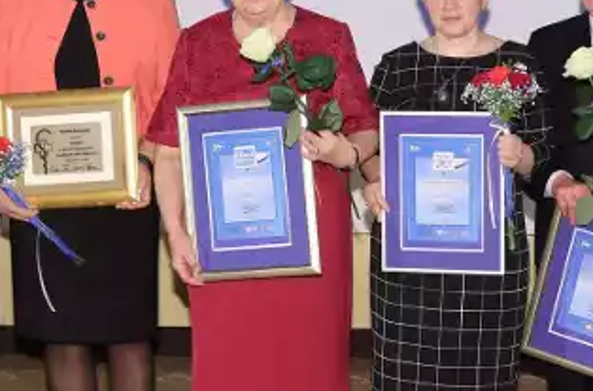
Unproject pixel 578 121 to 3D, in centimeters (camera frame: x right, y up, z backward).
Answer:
(75, 19, -395)

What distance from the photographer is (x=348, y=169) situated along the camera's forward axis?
3.91 meters

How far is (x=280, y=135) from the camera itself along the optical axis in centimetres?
380

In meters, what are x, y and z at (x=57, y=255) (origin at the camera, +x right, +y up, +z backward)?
(-0.67, -0.17, -4.22)

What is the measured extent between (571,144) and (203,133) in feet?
3.36

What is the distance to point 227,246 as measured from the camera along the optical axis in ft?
12.6

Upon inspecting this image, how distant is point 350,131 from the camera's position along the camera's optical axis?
392 cm

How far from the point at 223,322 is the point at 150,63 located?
2.49ft

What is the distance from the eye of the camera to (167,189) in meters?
3.96

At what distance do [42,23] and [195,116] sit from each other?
0.60 m

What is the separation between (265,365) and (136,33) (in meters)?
0.98

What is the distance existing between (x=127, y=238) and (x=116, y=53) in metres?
0.52

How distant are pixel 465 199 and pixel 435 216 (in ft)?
0.29

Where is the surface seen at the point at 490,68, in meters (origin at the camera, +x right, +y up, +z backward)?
(0.49, 0.32, -3.81)

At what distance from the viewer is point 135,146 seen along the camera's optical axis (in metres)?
4.09

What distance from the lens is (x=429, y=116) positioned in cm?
379

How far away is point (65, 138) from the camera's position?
13.4 feet

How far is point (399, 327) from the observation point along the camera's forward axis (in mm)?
3976
